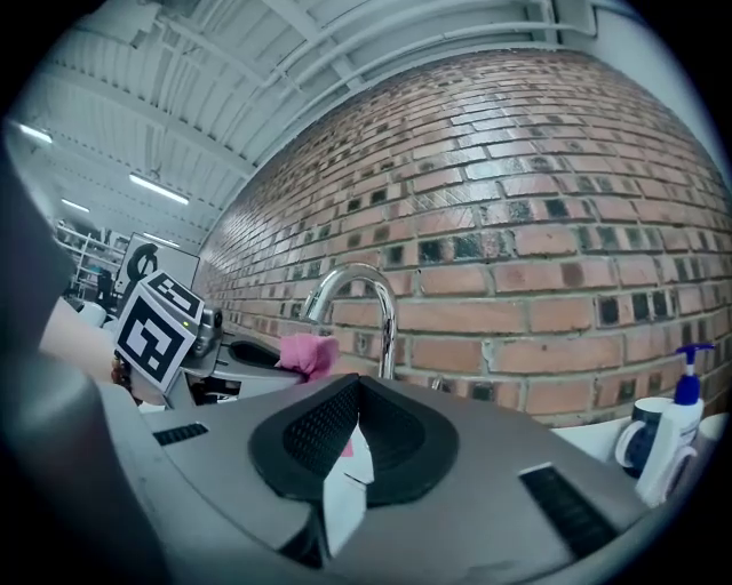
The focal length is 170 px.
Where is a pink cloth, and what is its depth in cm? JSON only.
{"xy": [304, 351], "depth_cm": 17.8}
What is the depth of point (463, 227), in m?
0.28
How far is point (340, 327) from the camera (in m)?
0.38
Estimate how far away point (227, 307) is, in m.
0.87
